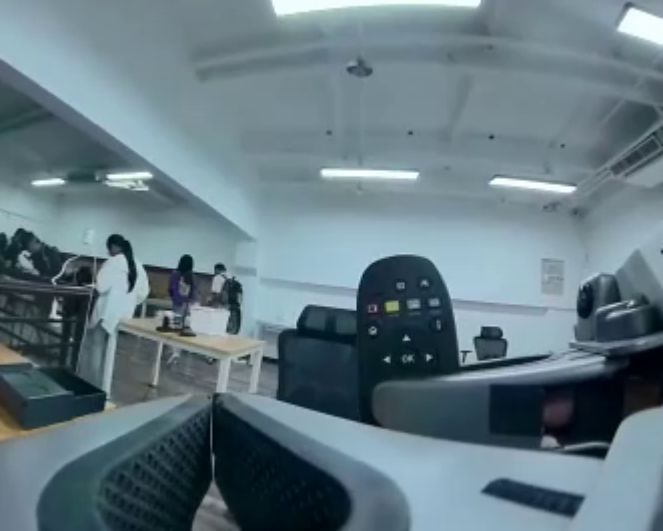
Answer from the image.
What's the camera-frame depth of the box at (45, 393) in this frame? The camera sees the box at (45, 393) at a depth of 50.1 cm.
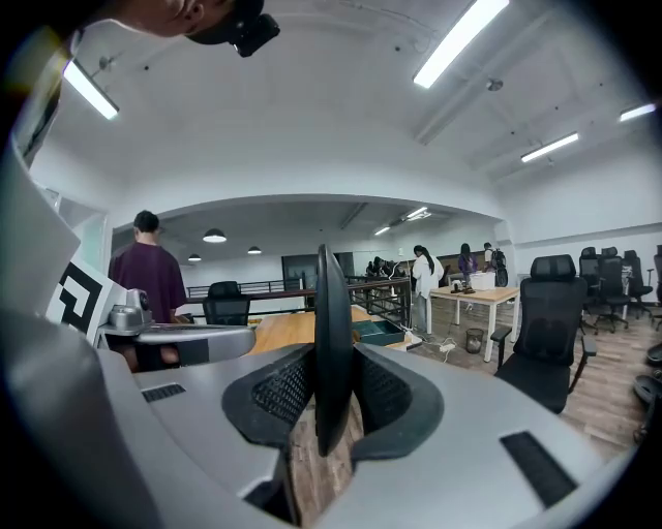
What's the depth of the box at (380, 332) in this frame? The camera sees the box at (380, 332) at a depth of 86.7 cm.
